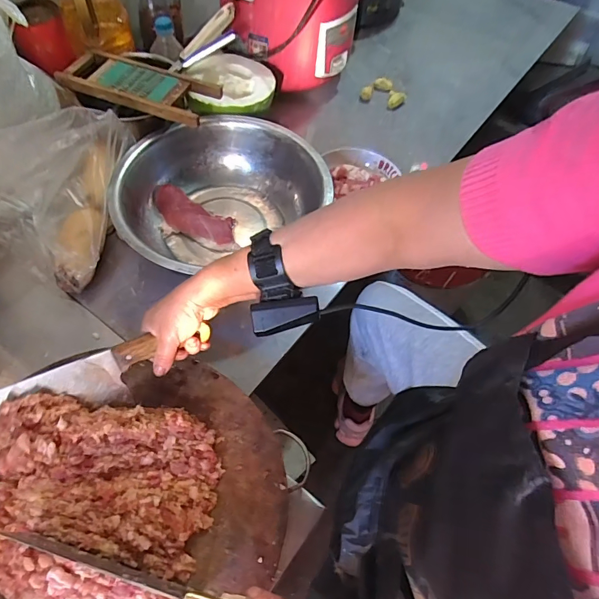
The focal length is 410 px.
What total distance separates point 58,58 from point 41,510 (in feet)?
2.504

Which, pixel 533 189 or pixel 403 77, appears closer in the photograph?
pixel 533 189

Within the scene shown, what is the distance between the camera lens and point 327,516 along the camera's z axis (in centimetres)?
89.8

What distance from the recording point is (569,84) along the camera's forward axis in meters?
1.919

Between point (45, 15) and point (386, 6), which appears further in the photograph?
point (386, 6)

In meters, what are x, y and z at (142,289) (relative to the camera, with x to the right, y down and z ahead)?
(-0.263, -0.014, 0.647)

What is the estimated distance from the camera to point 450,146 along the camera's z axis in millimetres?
956

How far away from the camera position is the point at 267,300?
1.364 ft

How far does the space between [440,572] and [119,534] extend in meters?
0.312

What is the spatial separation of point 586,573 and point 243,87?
2.798 ft

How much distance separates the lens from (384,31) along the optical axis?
114.3 cm

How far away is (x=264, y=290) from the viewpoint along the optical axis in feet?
1.368

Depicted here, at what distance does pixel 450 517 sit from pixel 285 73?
2.963ft

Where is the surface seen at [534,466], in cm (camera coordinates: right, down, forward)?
(10.8, 7.9, 19.7)

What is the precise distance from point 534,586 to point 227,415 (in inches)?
14.24

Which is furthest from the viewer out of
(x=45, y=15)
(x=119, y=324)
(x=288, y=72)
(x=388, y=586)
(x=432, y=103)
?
(x=432, y=103)

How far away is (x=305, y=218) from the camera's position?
1.309 feet

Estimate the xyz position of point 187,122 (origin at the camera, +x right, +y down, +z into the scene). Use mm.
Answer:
(-190, -287, 680)

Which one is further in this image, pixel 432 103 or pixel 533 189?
pixel 432 103

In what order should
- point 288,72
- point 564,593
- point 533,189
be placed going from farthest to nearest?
point 288,72 → point 533,189 → point 564,593

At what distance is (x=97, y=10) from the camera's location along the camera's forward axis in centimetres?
76.0

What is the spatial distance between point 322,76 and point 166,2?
0.357m

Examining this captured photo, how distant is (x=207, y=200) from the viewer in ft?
2.487
